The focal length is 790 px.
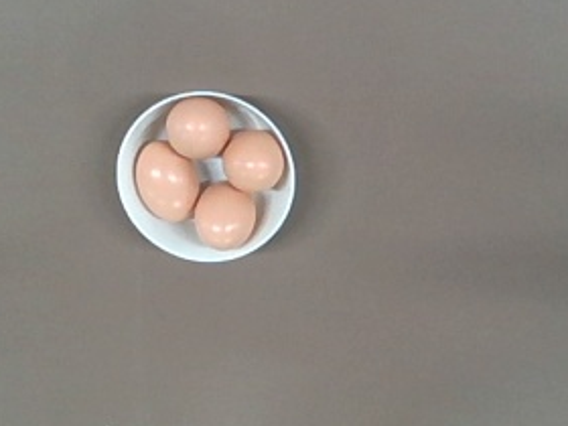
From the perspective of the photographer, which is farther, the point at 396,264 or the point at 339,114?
the point at 396,264

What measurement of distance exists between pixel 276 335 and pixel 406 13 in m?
0.261

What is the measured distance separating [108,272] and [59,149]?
0.101 metres

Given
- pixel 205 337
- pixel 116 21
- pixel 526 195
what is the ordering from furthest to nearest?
pixel 205 337 > pixel 526 195 > pixel 116 21

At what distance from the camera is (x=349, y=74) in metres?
0.543

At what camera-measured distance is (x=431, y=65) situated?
539 mm

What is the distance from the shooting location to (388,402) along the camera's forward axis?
633 millimetres

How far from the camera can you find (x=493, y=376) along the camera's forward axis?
623mm

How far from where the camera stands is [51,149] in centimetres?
56.6

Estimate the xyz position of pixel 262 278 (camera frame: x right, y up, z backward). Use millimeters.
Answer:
(-16, -50, -597)

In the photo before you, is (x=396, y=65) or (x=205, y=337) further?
(x=205, y=337)

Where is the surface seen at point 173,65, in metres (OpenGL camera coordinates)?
(-0.076, 0.101, -0.543)

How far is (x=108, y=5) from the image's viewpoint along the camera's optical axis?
1.739 ft

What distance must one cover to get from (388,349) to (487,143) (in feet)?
0.589

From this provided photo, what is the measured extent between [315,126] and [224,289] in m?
0.144

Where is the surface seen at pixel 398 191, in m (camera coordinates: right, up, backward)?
(0.083, 0.015, -0.572)

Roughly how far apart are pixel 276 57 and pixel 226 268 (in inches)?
6.43

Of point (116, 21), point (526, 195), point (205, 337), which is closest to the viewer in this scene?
point (116, 21)

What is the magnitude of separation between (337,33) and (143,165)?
6.25 inches

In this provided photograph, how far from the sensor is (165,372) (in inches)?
24.74

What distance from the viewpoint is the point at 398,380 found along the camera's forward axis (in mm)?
626

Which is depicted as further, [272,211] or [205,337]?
[205,337]

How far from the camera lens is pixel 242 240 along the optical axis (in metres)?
0.535
